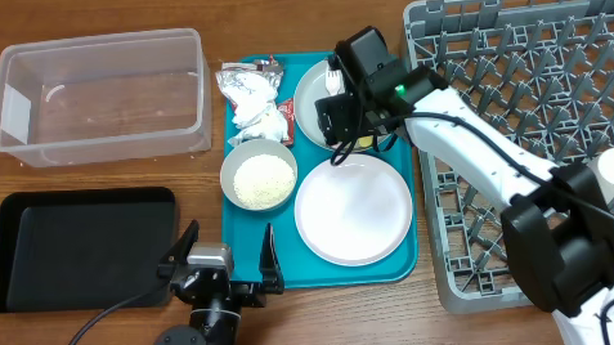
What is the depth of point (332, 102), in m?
0.802
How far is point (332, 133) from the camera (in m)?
0.830
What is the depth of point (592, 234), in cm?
55.0
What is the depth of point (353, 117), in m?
0.803
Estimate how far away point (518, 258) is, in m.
0.546
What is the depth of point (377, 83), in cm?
69.8
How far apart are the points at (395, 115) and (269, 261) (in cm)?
23.2
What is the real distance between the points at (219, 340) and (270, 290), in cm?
9.4
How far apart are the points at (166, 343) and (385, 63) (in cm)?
39.0
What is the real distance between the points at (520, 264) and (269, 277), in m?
0.314
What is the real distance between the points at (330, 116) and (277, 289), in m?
0.249
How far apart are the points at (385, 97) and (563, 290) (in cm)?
27.7
